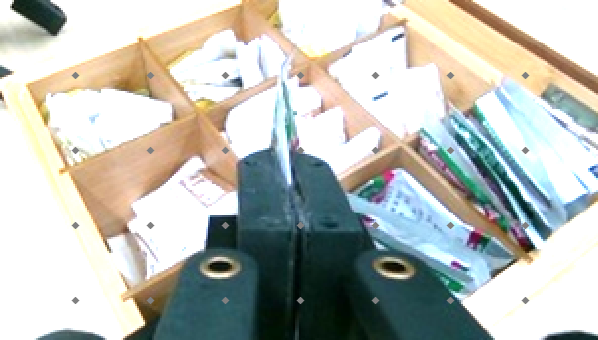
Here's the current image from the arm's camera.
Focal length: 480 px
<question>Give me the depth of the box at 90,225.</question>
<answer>191 millimeters</answer>
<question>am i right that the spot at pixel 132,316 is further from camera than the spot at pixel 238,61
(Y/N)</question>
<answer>N</answer>
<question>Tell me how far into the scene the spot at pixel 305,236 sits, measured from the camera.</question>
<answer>78 millimeters</answer>
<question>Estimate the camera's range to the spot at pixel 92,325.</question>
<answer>239 millimeters</answer>
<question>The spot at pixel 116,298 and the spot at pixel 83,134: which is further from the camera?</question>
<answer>the spot at pixel 83,134</answer>
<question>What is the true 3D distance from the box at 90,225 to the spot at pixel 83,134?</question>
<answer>52 millimeters</answer>
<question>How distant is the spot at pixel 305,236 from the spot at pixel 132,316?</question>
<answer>120 millimeters</answer>
